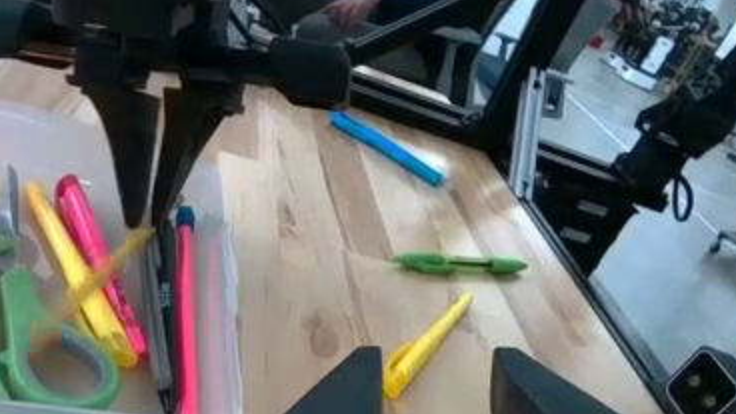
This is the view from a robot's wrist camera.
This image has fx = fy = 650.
<question>Is point (419, 317) at a shallower depth than the pink pen near (185, 313)? Yes or no?</question>
<answer>no</answer>
<question>Tell me the distance between the pink pen near (185, 313) and the pencil near (101, 281). Measure in millimeters. Roughly is fine. Leave out the unit.</question>
<answer>41</answer>
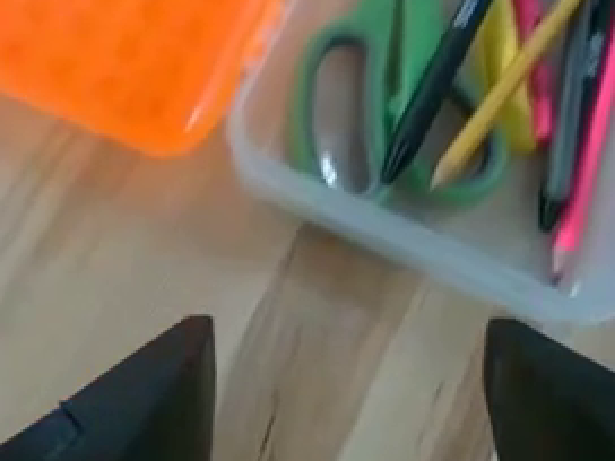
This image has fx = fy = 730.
<question>Is point (313, 401) at a shallower depth than point (613, 157)? Yes or no?</question>
<answer>yes</answer>
<question>Tell me the distance between the box near (494, 66) and point (313, 401). Measure in millimeters. Roughly is fine. Leave out the unit.</question>
<answer>132</answer>
